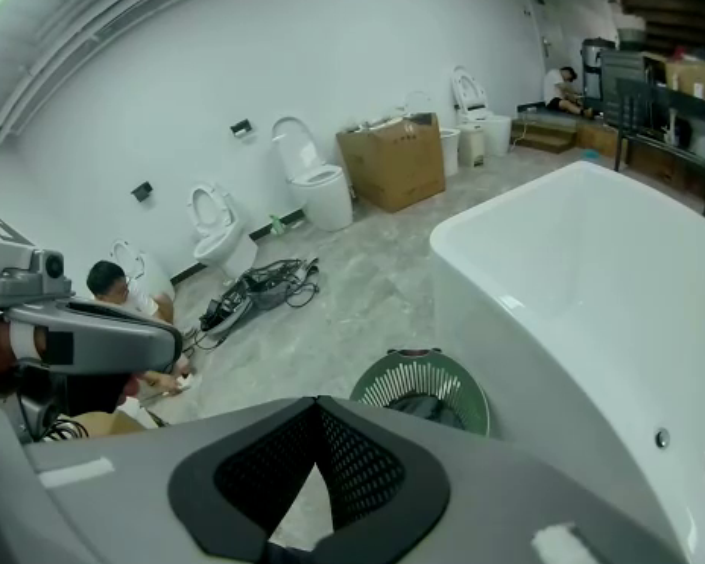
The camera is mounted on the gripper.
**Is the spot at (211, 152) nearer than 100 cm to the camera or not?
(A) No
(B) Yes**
A

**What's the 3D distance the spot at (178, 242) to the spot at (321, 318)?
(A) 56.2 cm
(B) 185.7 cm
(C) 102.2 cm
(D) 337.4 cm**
B

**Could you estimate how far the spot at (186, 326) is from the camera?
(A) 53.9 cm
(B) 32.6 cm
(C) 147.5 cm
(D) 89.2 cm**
C

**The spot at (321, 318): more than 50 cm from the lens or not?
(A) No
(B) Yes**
B

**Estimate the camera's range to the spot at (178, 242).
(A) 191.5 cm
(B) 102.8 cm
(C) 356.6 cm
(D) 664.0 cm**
A

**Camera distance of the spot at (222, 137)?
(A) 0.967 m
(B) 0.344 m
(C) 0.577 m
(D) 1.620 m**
D

